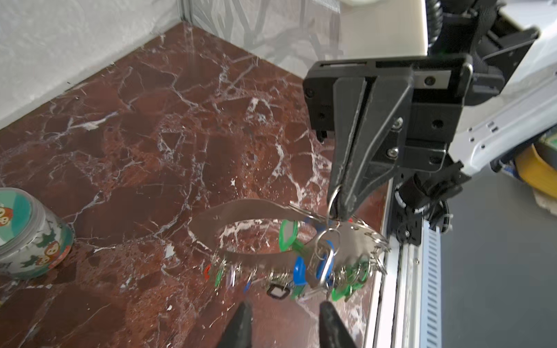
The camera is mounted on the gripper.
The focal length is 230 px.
| camera-to-point (316, 330) distance (centimetres) | 34.8 |
| camera-to-point (374, 311) distance (centimetres) | 37.9 |
| camera-to-point (107, 86) distance (centimetres) | 53.1 |
| camera-to-point (420, 324) distance (centimetres) | 37.9 |
| camera-to-point (243, 335) distance (centimetres) | 7.9 |
| camera-to-point (479, 268) distance (centimetres) | 45.9 |
| 3D dist point (107, 86) to point (241, 25) (centimetres) | 41.8 |
| depth reading for point (241, 25) (centimetres) | 74.1 |
